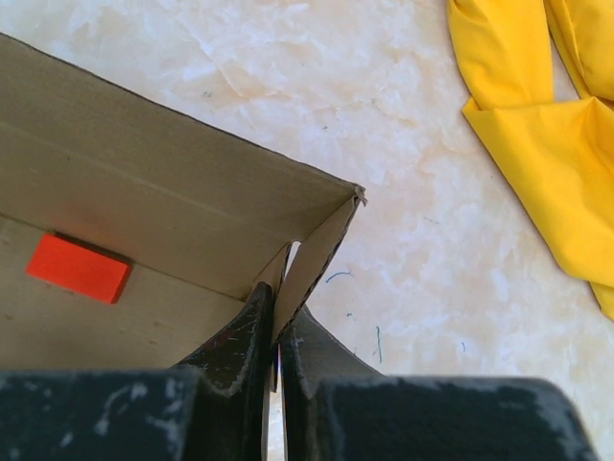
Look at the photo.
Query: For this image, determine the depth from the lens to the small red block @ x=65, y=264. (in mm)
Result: Approx. 231 mm.
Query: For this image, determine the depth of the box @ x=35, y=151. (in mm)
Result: Approx. 150 mm.
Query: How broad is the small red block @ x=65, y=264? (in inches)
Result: Approx. 0.9 in.
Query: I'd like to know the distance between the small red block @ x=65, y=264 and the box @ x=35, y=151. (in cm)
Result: Approx. 10.0 cm.
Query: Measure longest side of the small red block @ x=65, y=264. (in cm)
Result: Approx. 5.1 cm.
